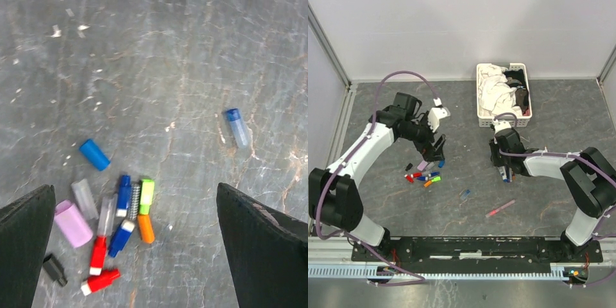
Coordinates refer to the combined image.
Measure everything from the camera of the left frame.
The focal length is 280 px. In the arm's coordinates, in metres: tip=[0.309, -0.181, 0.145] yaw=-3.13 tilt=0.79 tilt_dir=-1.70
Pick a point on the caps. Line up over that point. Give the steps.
Caps: at (109, 224)
Where the gripper would land: (117, 160)
Gap right in the picture ≈ -0.009 m
Gap up in the picture ≈ -0.065 m
Picture right, in the arm's axes = (cos(yaw), sin(yaw)) = (cos(-3.13), sin(-3.13)) = (-1.000, -0.012)
Picture up, in the arm's axes = (-sin(yaw), cos(yaw)) = (0.012, -1.000)
Move = gap right · picture right + gap up · picture up = -0.009 · (-1.000, -0.012) + (-0.065) · (0.012, -1.000) = (0.008, 0.065) m
Target = tip + move = (0.309, -0.181) + (0.008, 0.065) = (0.317, -0.116) m
Length of the move = √(0.008² + 0.065²) = 0.065 m
Lined up already (within 0.02 m)? 0.065 ≥ 0.02, so no
